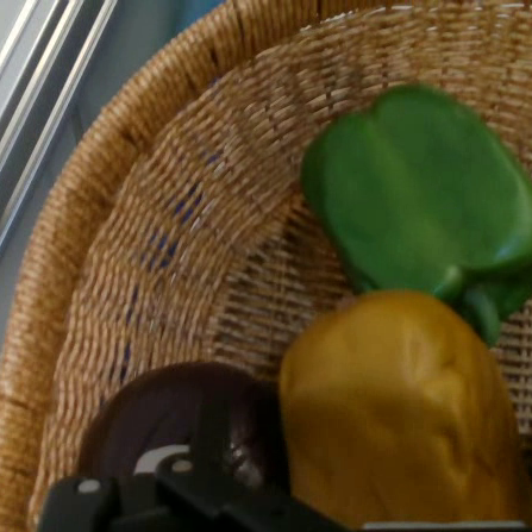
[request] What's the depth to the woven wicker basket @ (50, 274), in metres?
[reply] 0.241
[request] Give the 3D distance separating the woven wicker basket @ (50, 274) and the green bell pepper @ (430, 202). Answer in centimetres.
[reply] 12.6
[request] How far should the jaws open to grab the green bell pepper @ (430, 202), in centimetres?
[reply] 8.6
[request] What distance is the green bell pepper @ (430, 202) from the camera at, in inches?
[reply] 8.8
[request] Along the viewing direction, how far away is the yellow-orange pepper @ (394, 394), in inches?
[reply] 6.9
